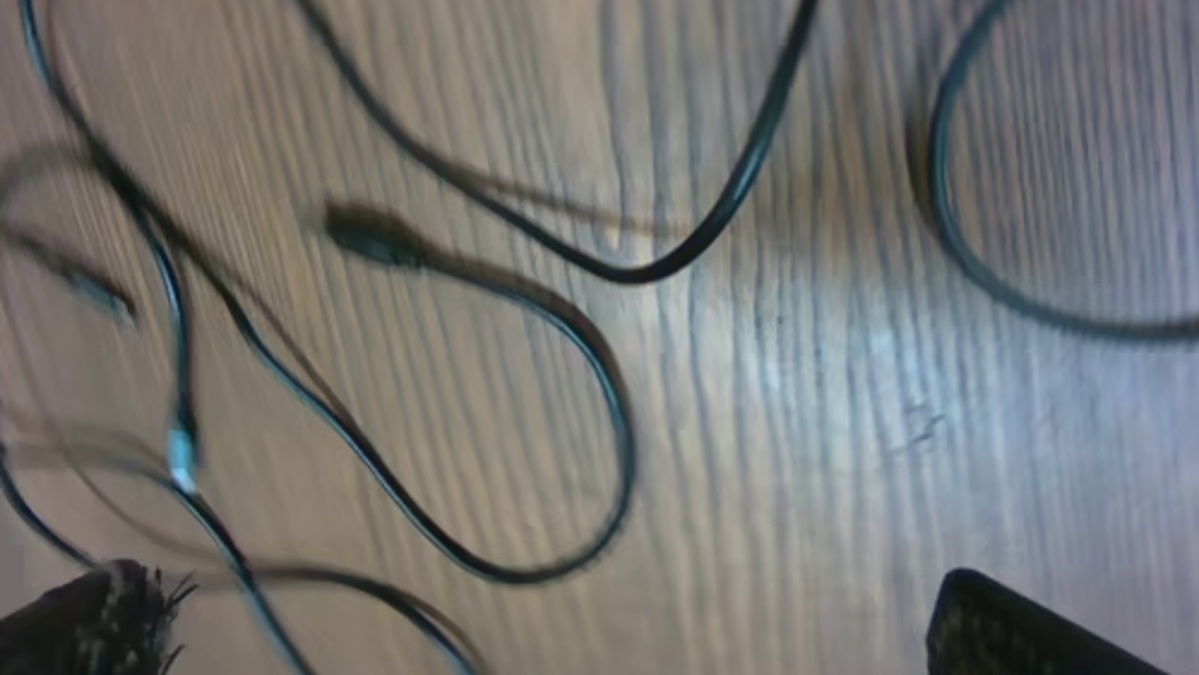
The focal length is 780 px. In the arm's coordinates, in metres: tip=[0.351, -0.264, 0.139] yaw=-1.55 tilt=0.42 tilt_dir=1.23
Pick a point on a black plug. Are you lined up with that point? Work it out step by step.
Black plug: pixel (366, 231)
Going straight down, the gripper lands at: (754, 309)
Offset right in the picture ≈ -0.135 m
Offset up in the picture ≈ 0.014 m
Picture right, in the arm's axes = (cos(yaw), sin(yaw)) = (cos(-1.55), sin(-1.55)) = (0.021, -1.000)
Picture up, in the arm's axes = (-sin(yaw), cos(yaw)) = (1.000, 0.021)
Move = offset right × picture right + offset up × picture up = -0.135 × (0.021, -1.000) + 0.014 × (1.000, 0.021) = (0.011, 0.135) m
Goal = tip + move = (0.351, -0.264) + (0.011, 0.135) = (0.362, -0.129) m
Distance to move = √(0.011² + 0.135²) = 0.135 m
Lined up (within 0.02 m)? 0.135 ≥ 0.02, so no
